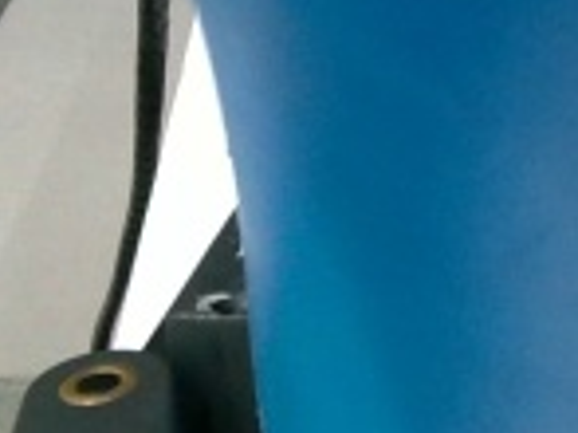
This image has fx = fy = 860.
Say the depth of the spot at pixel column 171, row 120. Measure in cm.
33.4
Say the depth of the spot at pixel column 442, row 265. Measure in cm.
5.1
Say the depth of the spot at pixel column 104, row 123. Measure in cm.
137.1
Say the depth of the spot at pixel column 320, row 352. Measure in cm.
6.2
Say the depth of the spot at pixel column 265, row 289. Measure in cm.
6.4
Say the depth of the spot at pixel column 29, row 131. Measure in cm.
138.3
